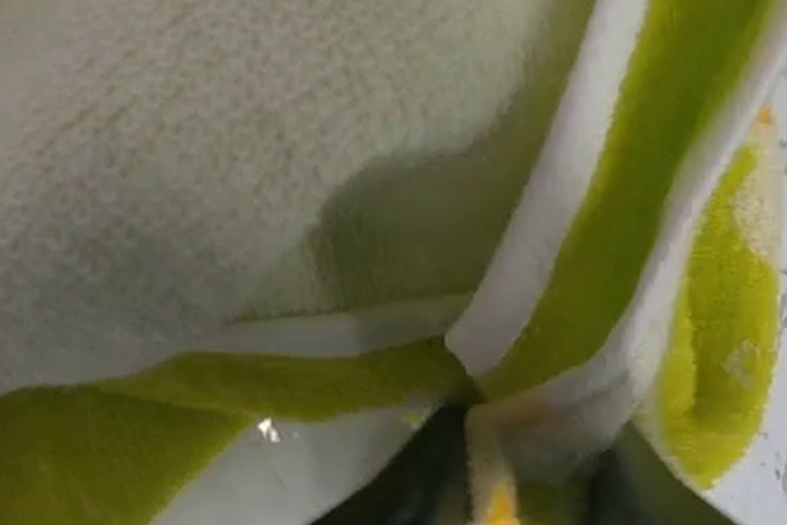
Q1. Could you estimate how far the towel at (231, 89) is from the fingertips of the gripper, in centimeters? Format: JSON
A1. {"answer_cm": 7.8}

